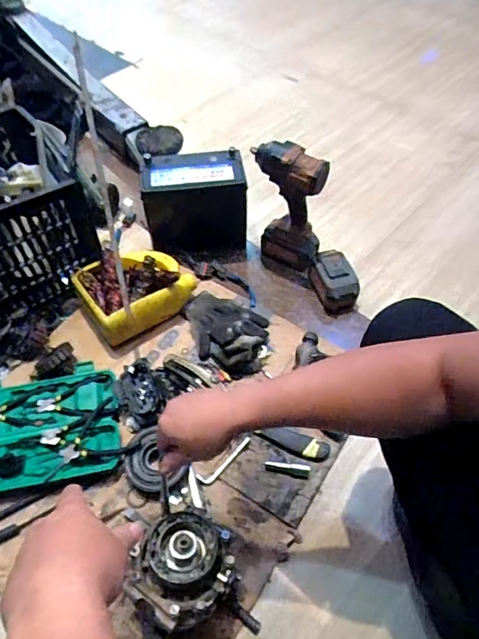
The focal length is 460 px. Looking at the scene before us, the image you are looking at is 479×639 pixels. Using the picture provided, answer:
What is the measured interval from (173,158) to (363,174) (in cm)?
80.7

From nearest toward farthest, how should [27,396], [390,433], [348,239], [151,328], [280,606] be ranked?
[390,433] < [280,606] < [27,396] < [151,328] < [348,239]

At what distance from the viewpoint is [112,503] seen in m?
0.792

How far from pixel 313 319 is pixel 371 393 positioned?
0.596 meters

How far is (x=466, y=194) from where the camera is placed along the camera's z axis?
143.9cm

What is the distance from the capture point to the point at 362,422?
476mm

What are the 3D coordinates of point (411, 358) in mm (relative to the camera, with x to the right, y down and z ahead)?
(171, 39, 457)

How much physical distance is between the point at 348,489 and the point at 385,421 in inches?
15.31

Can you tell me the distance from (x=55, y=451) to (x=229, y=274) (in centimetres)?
54.5

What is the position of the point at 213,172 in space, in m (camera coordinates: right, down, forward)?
(-0.058, -0.326, 1.022)

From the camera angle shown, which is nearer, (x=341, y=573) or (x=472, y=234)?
(x=341, y=573)

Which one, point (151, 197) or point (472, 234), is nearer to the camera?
point (151, 197)

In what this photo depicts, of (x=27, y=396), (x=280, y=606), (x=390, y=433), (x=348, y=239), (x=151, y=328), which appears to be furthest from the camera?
(x=348, y=239)

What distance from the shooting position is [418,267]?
1220 mm

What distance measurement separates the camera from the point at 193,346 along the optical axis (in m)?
0.970

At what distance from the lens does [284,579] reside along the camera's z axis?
2.379ft

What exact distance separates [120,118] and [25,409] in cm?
87.4

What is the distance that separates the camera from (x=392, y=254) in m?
1.210

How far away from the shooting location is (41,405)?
0.876m

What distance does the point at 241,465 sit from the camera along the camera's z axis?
830 millimetres

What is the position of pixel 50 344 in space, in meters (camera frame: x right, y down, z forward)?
(-0.393, 0.051, 0.955)

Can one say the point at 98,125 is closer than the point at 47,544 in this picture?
No

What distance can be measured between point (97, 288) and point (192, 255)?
0.296m
